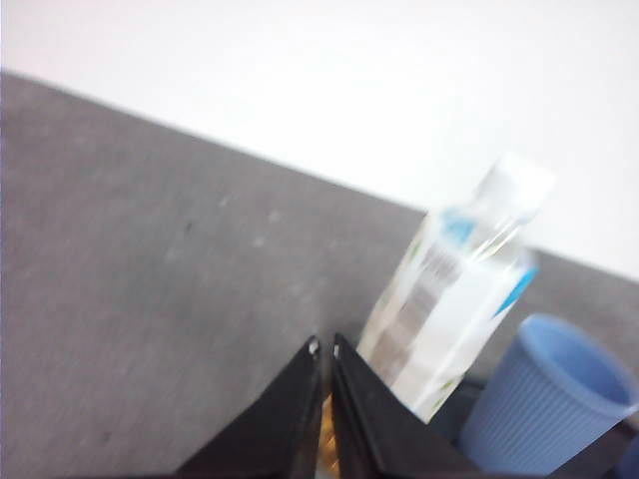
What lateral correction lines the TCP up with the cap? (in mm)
91 mm right
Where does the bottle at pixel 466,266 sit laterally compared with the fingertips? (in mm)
67 mm right
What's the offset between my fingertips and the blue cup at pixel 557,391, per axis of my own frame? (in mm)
141 mm right; 115 mm down; 125 mm forward
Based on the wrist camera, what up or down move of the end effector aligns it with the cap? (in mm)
19 mm up
